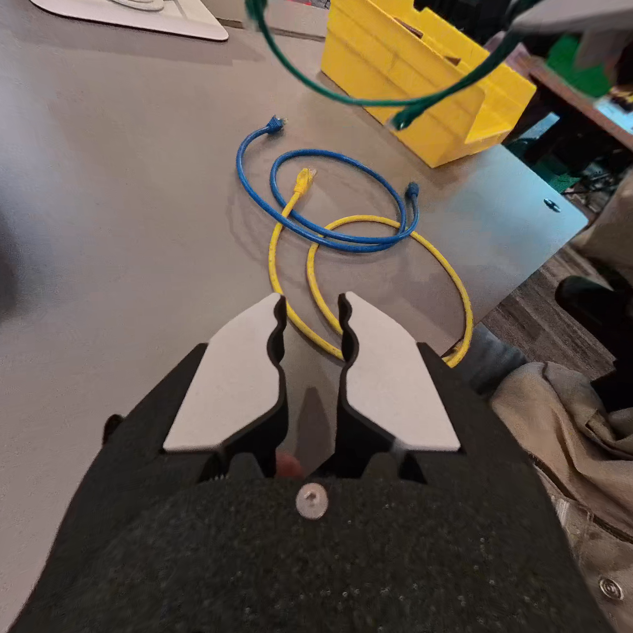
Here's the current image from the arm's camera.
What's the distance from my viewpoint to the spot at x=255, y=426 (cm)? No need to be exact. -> 7 cm
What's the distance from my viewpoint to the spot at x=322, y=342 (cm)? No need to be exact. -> 19 cm
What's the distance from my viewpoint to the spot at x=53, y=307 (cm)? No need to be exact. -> 16 cm
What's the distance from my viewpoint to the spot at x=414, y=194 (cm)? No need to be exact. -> 33 cm
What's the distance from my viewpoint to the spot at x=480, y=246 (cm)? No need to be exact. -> 34 cm
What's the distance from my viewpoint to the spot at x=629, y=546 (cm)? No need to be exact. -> 20 cm
